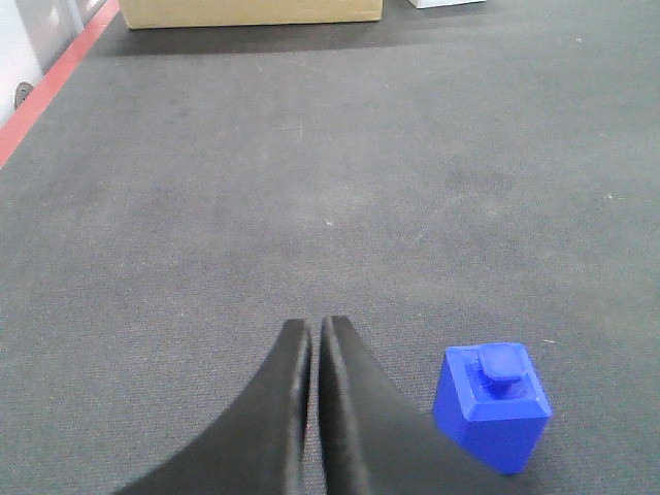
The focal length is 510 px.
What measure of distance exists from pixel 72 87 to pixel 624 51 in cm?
80.9

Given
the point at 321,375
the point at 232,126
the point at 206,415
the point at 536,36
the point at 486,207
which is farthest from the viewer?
the point at 536,36

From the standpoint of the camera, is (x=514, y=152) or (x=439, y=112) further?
(x=439, y=112)

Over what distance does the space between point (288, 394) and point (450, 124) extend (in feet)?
1.91

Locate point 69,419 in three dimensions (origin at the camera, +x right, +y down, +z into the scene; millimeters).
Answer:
(-164, 129, 341)

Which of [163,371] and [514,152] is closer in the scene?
[163,371]

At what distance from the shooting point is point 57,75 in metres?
0.78

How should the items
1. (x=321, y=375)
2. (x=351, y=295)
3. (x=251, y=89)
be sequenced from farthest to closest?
(x=251, y=89), (x=351, y=295), (x=321, y=375)

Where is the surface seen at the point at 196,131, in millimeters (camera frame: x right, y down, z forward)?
(-148, -115, 629)

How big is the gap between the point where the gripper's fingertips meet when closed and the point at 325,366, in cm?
1.8

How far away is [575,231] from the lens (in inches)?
18.19

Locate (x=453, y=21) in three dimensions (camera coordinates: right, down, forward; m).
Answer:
(0.235, -0.352, 0.886)

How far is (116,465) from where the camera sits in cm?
31.7

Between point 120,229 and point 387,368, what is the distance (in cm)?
28.6

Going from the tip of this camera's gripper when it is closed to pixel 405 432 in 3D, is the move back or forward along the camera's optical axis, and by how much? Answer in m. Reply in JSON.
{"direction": "back", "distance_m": 0.047}

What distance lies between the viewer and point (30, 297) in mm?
425

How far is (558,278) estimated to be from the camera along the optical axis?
41.9 centimetres

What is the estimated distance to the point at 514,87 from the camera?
68.9cm

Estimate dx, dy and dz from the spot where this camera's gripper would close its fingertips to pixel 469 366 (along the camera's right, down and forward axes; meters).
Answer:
(0.083, 0.047, 0.160)

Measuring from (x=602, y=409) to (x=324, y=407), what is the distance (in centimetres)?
30.2

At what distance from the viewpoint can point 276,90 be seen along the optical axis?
71.0 cm

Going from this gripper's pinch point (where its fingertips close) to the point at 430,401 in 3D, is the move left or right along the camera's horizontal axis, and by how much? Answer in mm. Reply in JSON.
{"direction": "right", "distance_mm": 75}

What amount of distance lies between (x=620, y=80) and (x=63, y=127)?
73.1cm

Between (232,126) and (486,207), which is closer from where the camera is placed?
(486,207)

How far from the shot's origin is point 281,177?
1.792ft

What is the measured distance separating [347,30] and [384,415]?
2.864 ft

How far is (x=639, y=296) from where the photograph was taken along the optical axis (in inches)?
15.84
